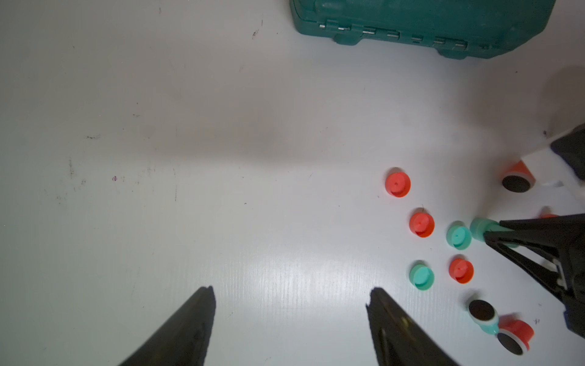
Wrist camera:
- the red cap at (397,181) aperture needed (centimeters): 3
